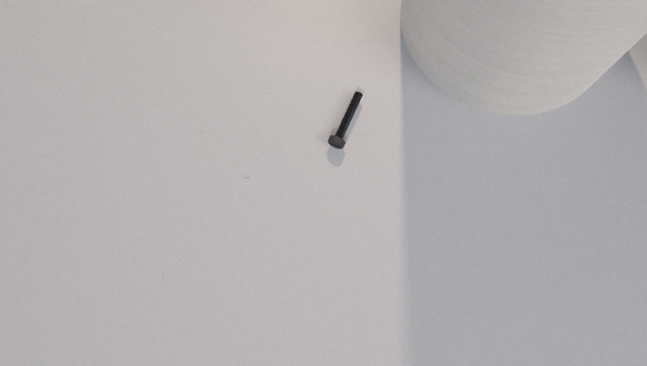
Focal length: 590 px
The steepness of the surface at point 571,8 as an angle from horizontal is 88°.
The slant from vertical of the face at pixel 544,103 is 2°.
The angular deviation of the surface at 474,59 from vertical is 2°.
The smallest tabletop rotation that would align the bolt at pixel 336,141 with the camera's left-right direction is 66°.
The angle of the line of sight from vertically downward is 19°.
